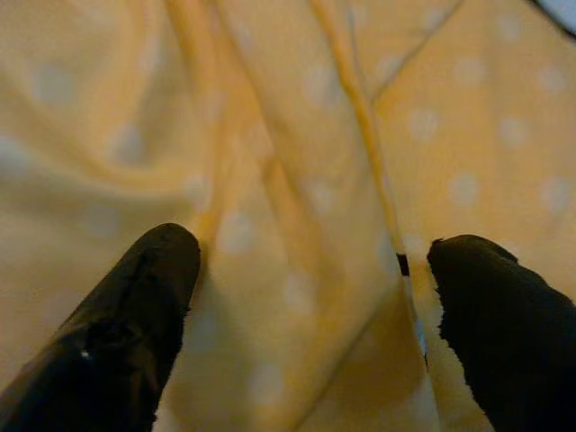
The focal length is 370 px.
Looking at this photo, what's the depth of point (215, 148)?
[1] 17.0cm
[2] 10.5cm
[2]
How far does point (241, 400) sit from point (215, 148)?
[1] 3.6cm
[2] 6.9cm
[2]
Depth of point (213, 370) from the viewer?
[1] 6.0cm
[2] 16.2cm
[3] 9.9cm
[4] 26.7cm
[3]
Find the depth of point (178, 194).
[1] 42.2cm
[2] 26.4cm
[3] 16.5cm
[4] 10.3cm
[4]
